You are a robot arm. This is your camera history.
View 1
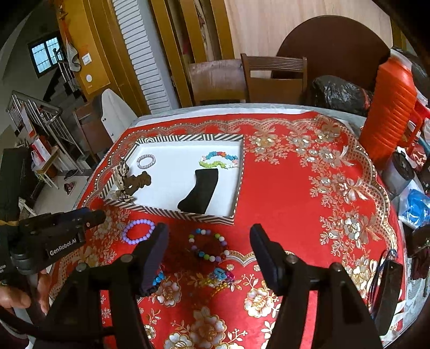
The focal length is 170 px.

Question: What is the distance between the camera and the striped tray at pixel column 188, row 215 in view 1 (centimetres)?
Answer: About 28.5 centimetres

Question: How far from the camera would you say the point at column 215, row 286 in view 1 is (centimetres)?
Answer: About 22.4 centimetres

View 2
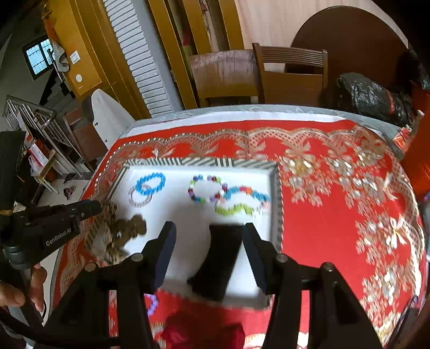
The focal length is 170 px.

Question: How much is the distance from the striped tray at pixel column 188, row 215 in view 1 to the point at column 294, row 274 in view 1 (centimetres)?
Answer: About 23.5 centimetres

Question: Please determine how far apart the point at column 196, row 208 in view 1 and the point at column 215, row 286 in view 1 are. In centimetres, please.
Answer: About 14.2 centimetres

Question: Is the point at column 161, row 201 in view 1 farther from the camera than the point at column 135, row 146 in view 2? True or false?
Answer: False

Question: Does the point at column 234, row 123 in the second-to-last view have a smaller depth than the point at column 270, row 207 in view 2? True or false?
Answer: False

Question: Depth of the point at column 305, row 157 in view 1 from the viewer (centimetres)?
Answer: About 35.9 centimetres

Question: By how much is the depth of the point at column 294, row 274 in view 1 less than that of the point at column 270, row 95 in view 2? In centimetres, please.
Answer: 61.8 centimetres

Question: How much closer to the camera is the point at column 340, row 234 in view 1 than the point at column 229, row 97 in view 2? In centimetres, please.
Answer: 65.3 centimetres

